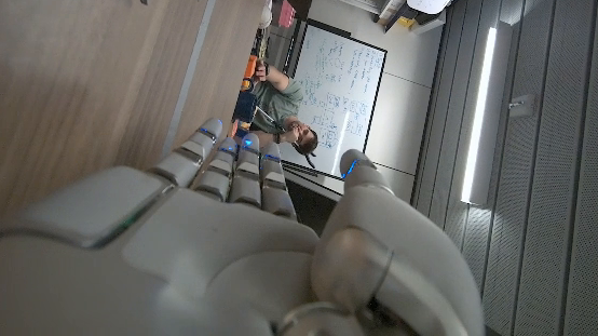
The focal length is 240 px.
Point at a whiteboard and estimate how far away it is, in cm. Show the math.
Location: (339, 83)
Endpoints: (316, 168), (347, 38)
Apparent size = √((347 - 316)² + (168 - 38)²) = 134 px
Actual size ≈ 119.6 cm
Depth = focal length × actual size / apparent size = 240 × 119.6 / 134 = 214.2 cm
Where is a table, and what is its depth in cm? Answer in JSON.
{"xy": [63, 66], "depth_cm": 11.6}
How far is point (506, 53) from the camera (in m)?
1.718
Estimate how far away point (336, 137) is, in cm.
216.4
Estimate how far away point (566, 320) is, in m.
1.103
